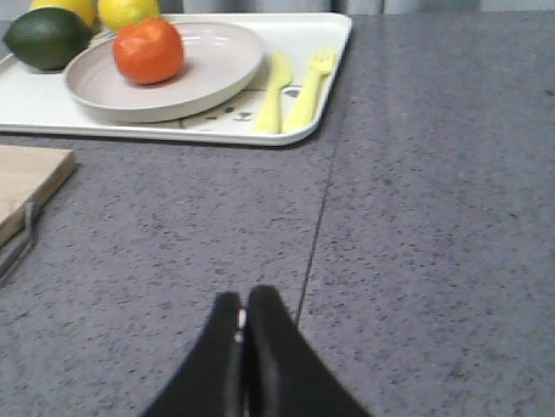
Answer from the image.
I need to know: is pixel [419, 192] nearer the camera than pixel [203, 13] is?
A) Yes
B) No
A
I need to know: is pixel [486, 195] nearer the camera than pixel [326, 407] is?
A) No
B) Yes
A
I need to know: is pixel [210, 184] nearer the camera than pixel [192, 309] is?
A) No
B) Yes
A
